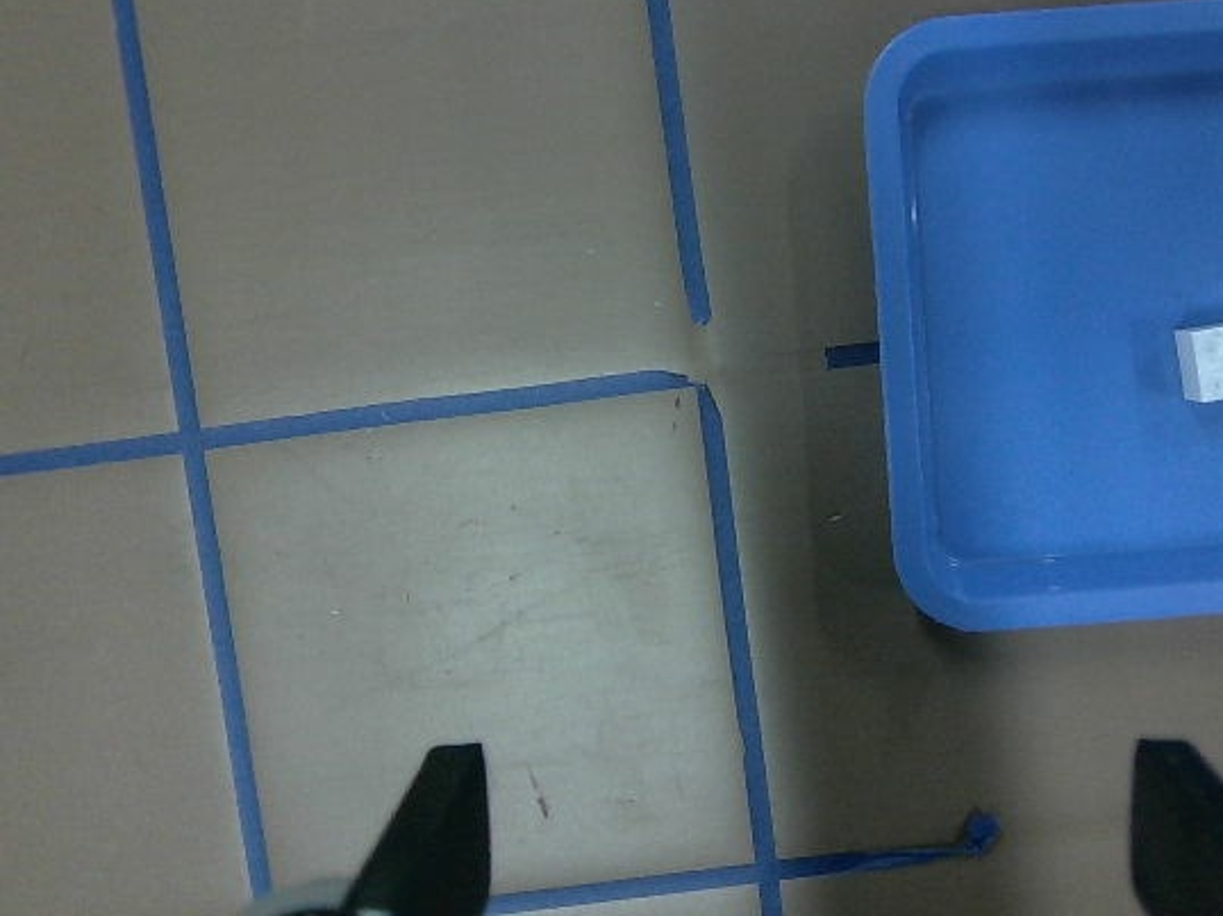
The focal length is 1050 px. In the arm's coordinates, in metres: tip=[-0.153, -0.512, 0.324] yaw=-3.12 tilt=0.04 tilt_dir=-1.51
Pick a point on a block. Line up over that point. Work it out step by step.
Block: at (1219, 357)
Going straight down, the gripper lands at: (762, 454)
Offset right in the image ≈ 0.203 m
Offset up in the image ≈ 0.045 m
Image right, in the arm's axes = (cos(yaw), sin(yaw)) = (cos(-3.12), sin(-3.12)) = (-1.000, -0.022)
Image up, in the arm's axes = (-sin(yaw), cos(yaw)) = (0.022, -1.000)
Move = offset right × image right + offset up × image up = 0.203 × (-1.000, -0.022) + 0.045 × (0.022, -1.000) = (-0.202, -0.049) m
Goal = tip + move = (-0.153, -0.512) + (-0.202, -0.049) = (-0.355, -0.561) m
Distance to move = √((-0.202)² + (-0.049)²) = 0.208 m
Lined up to begin with (within 0.02 m)? 0.208 ≥ 0.02, so no
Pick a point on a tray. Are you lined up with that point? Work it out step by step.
Tray: at (1103, 178)
Going straight down, the gripper lands at: (762, 454)
Offset right in the image ≈ 0.157 m
Offset up in the image ≈ 0.126 m
Image right, in the arm's axes = (cos(yaw), sin(yaw)) = (cos(-3.12), sin(-3.12)) = (-1.000, -0.022)
Image up, in the arm's axes = (-sin(yaw), cos(yaw)) = (0.022, -1.000)
Move = offset right × image right + offset up × image up = 0.157 × (-1.000, -0.022) + 0.126 × (0.022, -1.000) = (-0.154, -0.129) m
Goal = tip + move = (-0.153, -0.512) + (-0.154, -0.129) = (-0.307, -0.641) m
Distance to move = √((-0.154)² + (-0.129)²) = 0.201 m
Lined up (within 0.02 m)? 0.201 ≥ 0.02, so no
